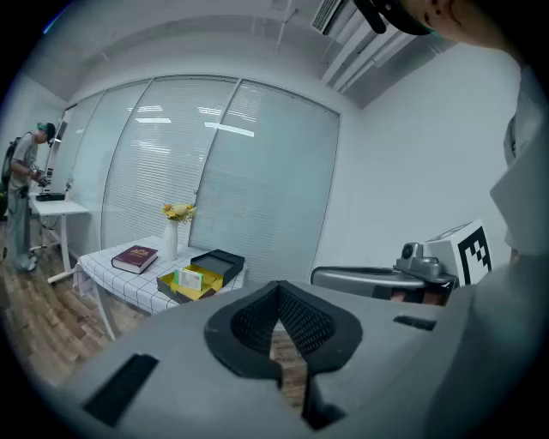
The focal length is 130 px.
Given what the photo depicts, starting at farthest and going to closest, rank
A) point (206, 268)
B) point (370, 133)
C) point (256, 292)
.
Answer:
point (370, 133) > point (206, 268) > point (256, 292)

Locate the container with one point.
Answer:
(178, 291)

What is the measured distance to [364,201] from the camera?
39.77 inches

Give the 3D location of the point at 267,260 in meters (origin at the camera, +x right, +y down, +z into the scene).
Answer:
(-0.069, 0.345, 1.044)

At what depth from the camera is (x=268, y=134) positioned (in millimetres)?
1000

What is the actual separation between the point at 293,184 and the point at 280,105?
2.682ft

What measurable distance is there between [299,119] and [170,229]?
1.369 meters

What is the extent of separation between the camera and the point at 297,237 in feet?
3.551

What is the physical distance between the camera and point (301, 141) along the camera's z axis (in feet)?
3.461

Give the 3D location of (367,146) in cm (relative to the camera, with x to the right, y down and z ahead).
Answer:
(93.0, -73.6, 104.5)

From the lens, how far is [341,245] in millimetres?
1117

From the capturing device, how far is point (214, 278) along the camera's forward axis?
22.53 inches

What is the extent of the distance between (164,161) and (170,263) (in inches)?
34.11

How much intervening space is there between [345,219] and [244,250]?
943mm

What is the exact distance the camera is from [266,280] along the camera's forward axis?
1.049 meters

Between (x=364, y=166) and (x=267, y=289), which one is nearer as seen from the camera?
(x=267, y=289)

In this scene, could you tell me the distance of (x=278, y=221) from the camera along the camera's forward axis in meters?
1.048

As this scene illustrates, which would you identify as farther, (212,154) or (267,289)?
(212,154)
